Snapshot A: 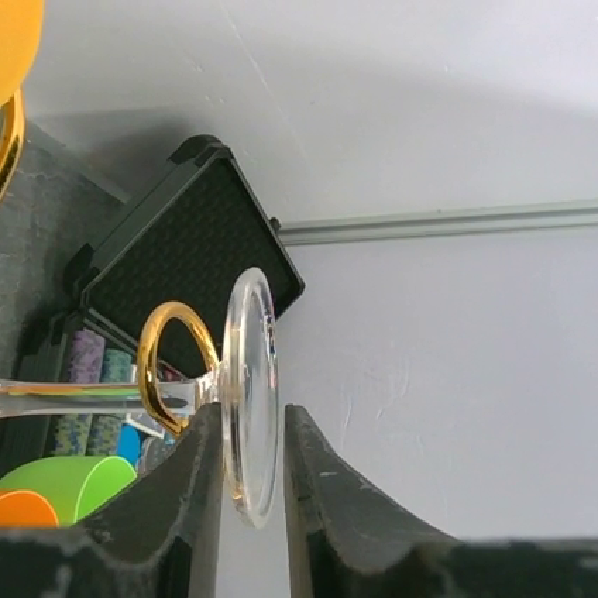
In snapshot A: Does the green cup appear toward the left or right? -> left
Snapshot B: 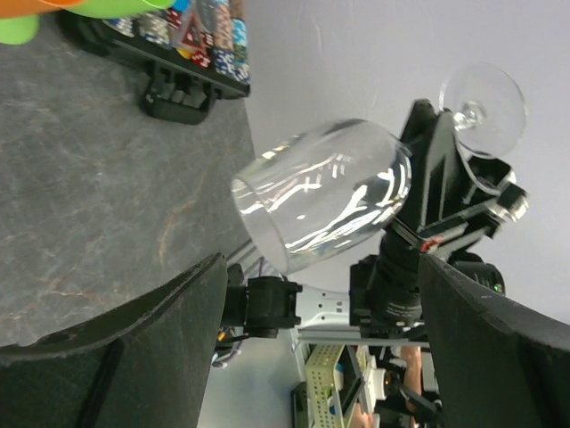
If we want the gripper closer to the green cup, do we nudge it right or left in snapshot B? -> left
